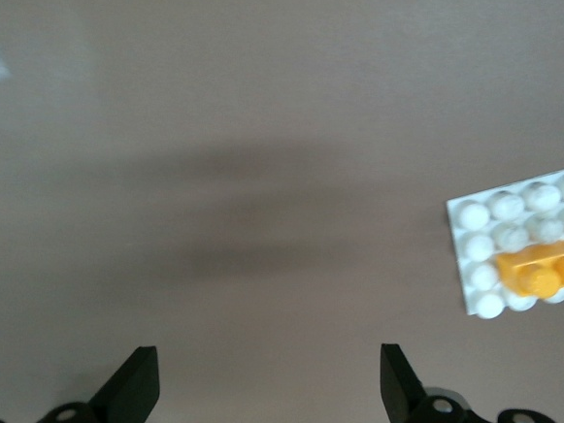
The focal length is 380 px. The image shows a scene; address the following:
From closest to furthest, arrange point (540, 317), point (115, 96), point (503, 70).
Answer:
point (503, 70), point (115, 96), point (540, 317)

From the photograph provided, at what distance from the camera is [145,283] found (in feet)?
1.315

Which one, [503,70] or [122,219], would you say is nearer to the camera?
[503,70]

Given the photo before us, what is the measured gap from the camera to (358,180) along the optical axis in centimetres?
35.3

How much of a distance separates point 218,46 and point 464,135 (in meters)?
0.233

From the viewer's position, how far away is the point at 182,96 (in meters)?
0.341

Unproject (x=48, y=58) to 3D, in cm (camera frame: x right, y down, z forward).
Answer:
(-20.9, -13.6, 34.0)

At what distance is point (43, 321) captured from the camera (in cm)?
42.3

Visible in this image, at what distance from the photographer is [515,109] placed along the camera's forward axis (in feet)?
1.061

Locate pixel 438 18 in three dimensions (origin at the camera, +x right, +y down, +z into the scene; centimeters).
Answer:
(13.1, -16.2, 30.9)

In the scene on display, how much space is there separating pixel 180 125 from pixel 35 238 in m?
0.198

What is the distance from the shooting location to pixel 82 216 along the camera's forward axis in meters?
0.384

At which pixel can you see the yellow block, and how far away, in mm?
(545,269), 305 mm

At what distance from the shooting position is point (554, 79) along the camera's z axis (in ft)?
1.031

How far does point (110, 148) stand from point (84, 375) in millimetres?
270

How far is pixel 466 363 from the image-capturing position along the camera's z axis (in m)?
0.403

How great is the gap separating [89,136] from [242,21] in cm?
17.7

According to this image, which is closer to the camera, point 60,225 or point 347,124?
point 347,124
